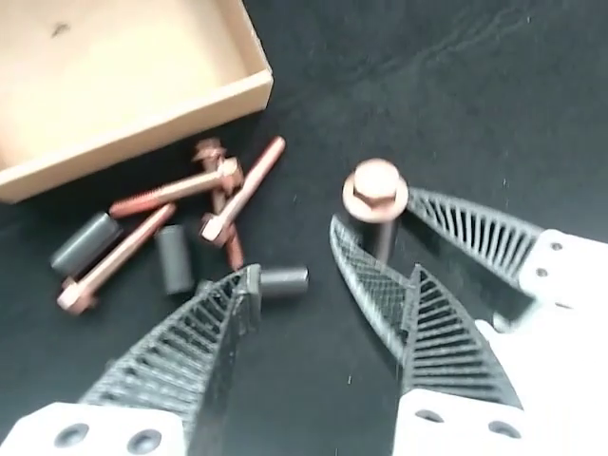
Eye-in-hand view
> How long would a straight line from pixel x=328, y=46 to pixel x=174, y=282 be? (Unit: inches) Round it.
About 6 inches
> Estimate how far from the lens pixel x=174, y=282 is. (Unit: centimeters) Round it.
About 22 centimeters
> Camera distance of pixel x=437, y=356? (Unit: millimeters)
About 93 millimeters
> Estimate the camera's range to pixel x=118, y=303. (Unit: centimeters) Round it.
About 23 centimeters
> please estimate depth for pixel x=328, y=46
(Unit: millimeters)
About 253 millimeters
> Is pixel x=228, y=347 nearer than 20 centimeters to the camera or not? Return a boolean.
True
